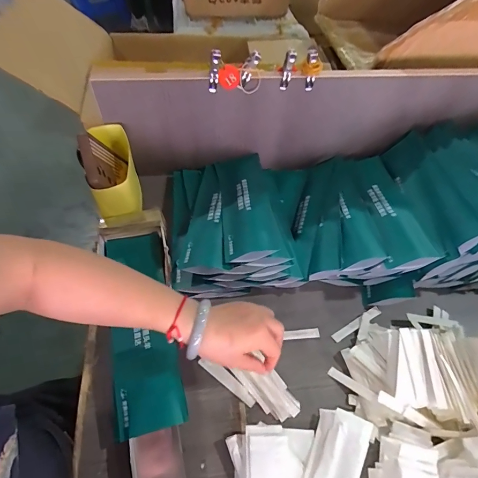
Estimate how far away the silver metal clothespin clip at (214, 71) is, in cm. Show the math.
Endpoints: (217, 49), (213, 93)
True size ≈ 7.0 cm
Size in the image = √((217 − 213)² + (93 − 49)²) = 44 px
Focal length ≈ 330 px
Depth = focal length × true size ÷ size in the image = 330 × 7.0 ÷ 44 = 52.5 cm
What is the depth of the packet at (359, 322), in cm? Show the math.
Endpoints: (335, 342), (380, 311)
True size ≈ 8.4 cm
Size in the image = √((380 − 335)² + (342 − 311)²) = 55 px
Depth = focal length × true size ÷ size in the image = 330 × 8.4 ÷ 55 = 50.4 cm
